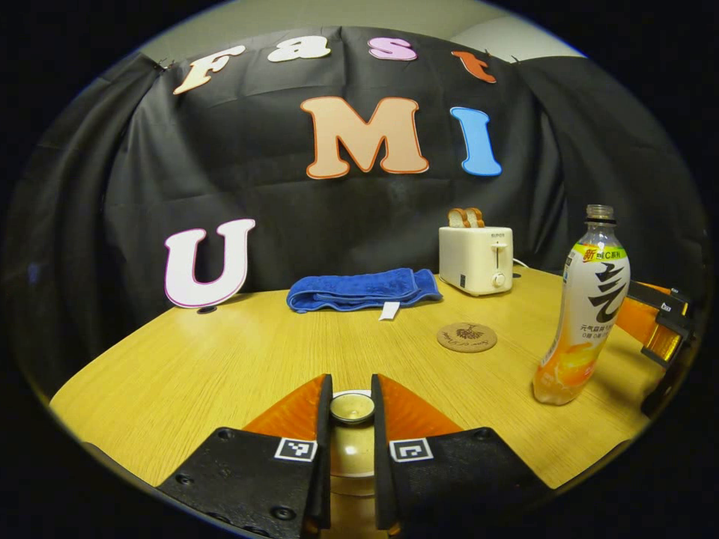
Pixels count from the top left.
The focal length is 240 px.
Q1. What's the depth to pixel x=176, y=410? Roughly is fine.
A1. 16 centimeters

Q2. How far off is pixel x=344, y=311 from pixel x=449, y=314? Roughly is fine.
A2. 22 centimeters

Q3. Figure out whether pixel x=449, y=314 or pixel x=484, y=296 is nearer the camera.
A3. Pixel x=449, y=314

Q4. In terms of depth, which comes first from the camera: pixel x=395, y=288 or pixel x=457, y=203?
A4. Pixel x=395, y=288

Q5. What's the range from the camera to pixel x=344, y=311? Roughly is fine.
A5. 50 centimeters

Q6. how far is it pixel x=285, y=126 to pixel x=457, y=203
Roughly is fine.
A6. 64 centimeters

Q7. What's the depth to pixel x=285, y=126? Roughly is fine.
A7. 61 centimeters

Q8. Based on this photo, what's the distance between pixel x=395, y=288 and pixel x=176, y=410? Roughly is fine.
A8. 53 centimeters

